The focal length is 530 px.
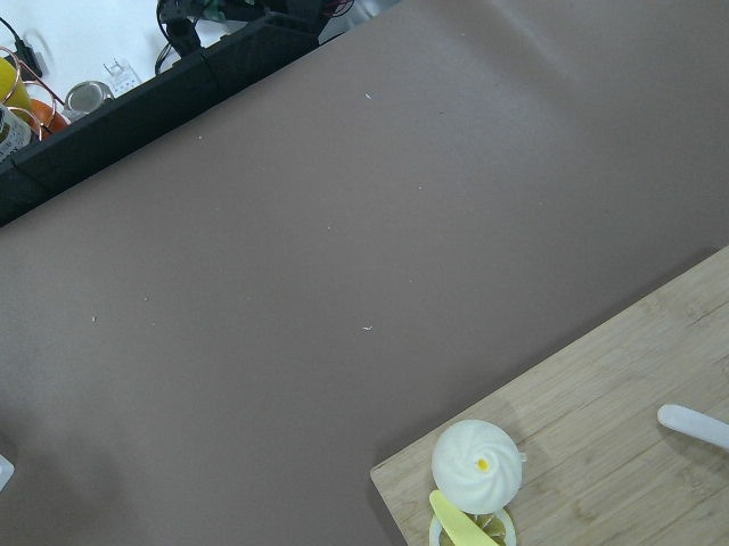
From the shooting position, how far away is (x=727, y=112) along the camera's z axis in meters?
0.455

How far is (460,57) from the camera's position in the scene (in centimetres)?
49.8

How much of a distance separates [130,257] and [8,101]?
21.9 centimetres

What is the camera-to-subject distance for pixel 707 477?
0.356 m

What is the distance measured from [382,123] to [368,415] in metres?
0.259

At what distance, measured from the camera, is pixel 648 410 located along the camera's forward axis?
0.373m

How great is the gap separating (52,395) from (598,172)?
0.490m

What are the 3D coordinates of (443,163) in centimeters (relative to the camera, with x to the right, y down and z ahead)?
(6.9, -9.9, 46.5)

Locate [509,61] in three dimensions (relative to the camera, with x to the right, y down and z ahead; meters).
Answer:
(0.134, -0.199, 0.491)

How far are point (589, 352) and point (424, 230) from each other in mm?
160

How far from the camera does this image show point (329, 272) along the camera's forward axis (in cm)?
44.3

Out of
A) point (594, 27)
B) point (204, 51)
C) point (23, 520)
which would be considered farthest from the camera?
point (594, 27)

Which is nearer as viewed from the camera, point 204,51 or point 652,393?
point 652,393

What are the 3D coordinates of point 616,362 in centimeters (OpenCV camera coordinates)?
(18.3, 6.3, 38.5)

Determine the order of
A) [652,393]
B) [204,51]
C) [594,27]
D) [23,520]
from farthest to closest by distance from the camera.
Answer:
1. [594,27]
2. [204,51]
3. [23,520]
4. [652,393]

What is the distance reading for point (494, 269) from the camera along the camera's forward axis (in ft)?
1.414

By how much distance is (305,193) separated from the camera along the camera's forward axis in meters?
0.468

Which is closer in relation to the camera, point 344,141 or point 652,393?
point 652,393

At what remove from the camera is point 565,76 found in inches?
18.92

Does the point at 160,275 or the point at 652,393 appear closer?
the point at 652,393

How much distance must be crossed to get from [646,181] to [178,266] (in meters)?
0.403

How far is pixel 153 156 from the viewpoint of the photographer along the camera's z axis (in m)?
0.496

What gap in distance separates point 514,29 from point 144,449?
49.3 cm
